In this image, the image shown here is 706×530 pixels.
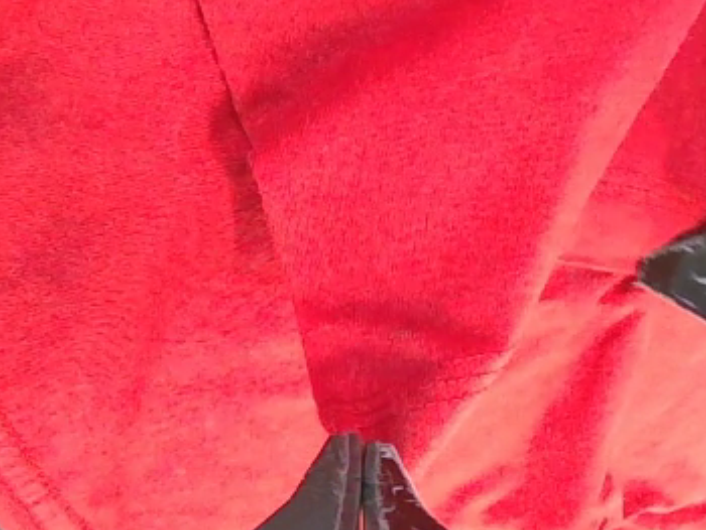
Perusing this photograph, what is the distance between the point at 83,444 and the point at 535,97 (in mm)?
135

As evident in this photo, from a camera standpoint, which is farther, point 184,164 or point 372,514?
point 184,164

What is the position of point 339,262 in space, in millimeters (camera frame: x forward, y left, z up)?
(170, 3, 0)

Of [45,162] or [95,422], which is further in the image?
[95,422]

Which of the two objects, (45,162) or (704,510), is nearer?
(45,162)

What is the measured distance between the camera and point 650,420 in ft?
0.954

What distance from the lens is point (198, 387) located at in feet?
0.670

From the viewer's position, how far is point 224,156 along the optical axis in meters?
0.183

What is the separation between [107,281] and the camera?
181mm

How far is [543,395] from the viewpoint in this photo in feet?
0.849

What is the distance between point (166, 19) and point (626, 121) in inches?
4.07

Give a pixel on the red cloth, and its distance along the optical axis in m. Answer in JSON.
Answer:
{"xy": [392, 228], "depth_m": 0.170}

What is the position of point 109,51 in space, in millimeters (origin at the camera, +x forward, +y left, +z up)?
(164, 49, 43)

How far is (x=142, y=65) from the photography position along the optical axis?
16.8 centimetres

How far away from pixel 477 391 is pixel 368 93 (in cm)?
6.6

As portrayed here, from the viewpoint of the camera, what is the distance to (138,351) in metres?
0.191

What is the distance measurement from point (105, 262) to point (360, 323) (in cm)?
5.9

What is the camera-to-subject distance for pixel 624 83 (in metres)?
0.178
